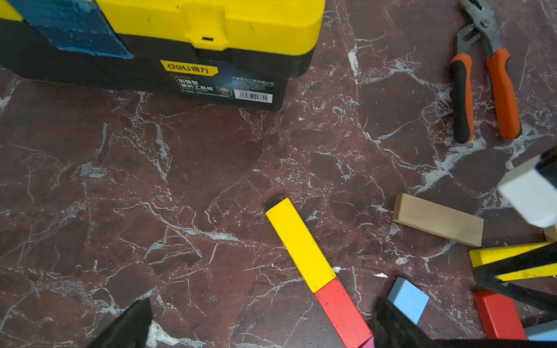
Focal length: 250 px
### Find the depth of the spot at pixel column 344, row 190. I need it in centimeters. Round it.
Maybe 30cm.

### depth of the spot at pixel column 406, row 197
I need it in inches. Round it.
11in.

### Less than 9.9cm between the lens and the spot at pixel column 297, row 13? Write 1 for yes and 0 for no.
0

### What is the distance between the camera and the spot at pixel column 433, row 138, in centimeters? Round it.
Around 32cm.

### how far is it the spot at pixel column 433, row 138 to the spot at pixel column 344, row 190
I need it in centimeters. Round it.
Somewhere around 13cm.

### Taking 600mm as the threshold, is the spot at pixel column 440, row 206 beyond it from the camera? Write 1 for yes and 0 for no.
0

